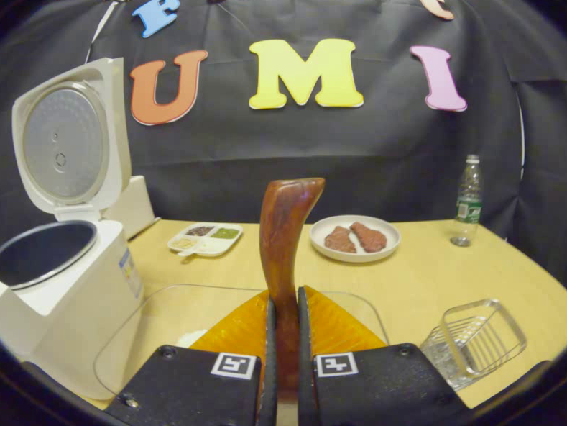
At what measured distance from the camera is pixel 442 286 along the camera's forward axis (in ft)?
1.012

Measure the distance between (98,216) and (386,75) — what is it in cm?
81.4

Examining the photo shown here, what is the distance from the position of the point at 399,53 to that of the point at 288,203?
2.653 feet

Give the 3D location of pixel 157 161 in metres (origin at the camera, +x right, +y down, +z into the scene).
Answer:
(-0.414, -0.186, 0.661)

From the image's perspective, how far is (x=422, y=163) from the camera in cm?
63.5

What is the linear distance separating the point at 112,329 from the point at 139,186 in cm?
47.6

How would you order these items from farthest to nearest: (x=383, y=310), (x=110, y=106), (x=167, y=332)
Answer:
(x=383, y=310) > (x=167, y=332) > (x=110, y=106)

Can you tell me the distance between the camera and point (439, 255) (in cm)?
40.1

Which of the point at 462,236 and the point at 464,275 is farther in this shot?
the point at 462,236

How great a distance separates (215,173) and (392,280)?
57.8 cm

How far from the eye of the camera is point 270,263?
11.0 centimetres

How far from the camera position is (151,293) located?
0.323 metres

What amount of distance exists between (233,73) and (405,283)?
2.471 feet

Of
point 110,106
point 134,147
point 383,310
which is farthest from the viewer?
point 134,147

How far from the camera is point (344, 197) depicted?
690 millimetres

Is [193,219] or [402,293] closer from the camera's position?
[402,293]

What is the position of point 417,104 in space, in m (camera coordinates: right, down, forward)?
(0.424, -0.381, 0.563)

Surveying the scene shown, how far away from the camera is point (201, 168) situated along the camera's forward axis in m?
0.673

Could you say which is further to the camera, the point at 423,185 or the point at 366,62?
the point at 423,185

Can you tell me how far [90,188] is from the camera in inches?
8.04

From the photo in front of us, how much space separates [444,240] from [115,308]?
63.7cm

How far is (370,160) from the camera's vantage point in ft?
2.112

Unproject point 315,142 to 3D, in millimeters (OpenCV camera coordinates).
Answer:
(92, -230, 638)
